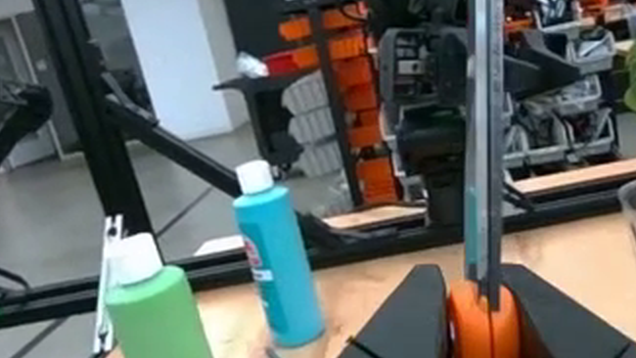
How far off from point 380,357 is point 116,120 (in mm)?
692

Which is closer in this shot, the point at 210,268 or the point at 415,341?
the point at 415,341

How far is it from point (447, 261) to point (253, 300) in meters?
0.212

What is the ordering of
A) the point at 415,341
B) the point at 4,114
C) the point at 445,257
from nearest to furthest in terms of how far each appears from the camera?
the point at 415,341 < the point at 445,257 < the point at 4,114

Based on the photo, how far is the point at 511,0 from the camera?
82.83 inches

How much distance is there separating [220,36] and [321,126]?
2576 millimetres

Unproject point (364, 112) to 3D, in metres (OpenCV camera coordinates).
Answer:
(0.212, -0.289, 2.741)

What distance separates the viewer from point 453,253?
26.45 inches

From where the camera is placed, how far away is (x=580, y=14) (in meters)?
2.073

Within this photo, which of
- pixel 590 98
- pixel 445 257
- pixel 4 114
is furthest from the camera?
pixel 590 98

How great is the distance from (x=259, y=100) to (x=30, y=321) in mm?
2901

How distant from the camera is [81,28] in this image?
0.707 m

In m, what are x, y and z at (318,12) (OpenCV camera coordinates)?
(0.009, -0.696, 2.663)

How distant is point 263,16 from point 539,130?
298.2 cm

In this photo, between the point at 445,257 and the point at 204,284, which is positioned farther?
the point at 204,284

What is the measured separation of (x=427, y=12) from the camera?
1.776 feet

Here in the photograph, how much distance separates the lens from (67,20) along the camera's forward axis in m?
0.695

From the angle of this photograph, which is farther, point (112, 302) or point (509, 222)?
point (509, 222)

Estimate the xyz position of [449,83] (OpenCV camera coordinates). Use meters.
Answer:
(0.101, -0.073, 0.475)

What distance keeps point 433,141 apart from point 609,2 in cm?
185.3

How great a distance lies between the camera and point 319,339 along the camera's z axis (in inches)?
22.40

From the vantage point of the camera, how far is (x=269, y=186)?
1.803 feet

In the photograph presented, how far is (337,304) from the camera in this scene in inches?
24.68
